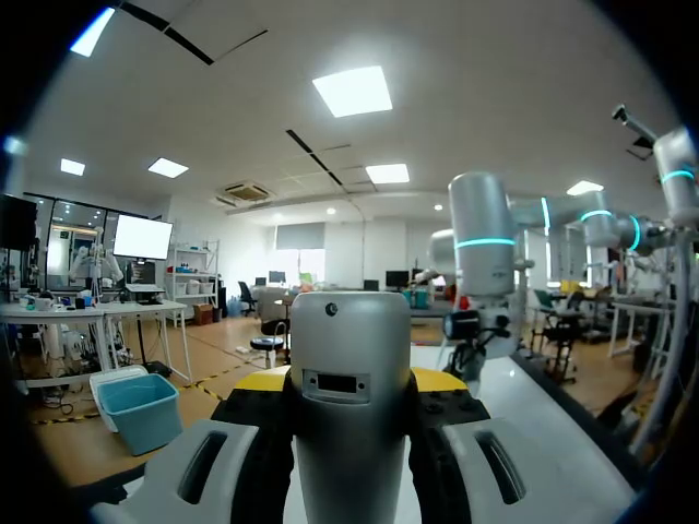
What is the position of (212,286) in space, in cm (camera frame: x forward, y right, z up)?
(427.9, -305.1, -35.8)

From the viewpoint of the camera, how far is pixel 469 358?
277 millimetres

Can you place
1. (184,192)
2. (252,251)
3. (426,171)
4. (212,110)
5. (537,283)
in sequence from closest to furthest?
(212,110)
(426,171)
(184,192)
(537,283)
(252,251)

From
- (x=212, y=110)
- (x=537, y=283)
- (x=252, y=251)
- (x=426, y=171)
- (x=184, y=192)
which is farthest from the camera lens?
(x=252, y=251)

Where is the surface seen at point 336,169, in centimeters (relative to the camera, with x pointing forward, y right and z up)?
(328.5, -27.5, 152.4)

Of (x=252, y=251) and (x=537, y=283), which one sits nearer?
(x=537, y=283)

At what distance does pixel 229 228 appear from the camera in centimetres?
505.9

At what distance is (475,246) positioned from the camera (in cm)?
29.2

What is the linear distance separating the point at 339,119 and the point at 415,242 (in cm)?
358.0

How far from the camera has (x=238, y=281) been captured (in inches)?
208.45

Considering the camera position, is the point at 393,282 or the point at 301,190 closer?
the point at 301,190

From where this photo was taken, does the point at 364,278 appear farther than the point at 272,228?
No

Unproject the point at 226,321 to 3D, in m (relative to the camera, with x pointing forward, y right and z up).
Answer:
(4.170, -2.646, -1.066)

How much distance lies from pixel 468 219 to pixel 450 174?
3.469 m

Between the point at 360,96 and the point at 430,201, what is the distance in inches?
115.13

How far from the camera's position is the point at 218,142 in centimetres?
219.0

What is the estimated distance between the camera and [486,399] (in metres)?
0.376

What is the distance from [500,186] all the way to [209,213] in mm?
5614

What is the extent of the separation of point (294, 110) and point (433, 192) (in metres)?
2.803

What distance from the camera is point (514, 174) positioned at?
2724 mm

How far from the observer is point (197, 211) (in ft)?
13.505

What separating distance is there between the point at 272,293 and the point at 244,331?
1148 millimetres

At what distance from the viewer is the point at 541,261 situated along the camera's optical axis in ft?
14.061
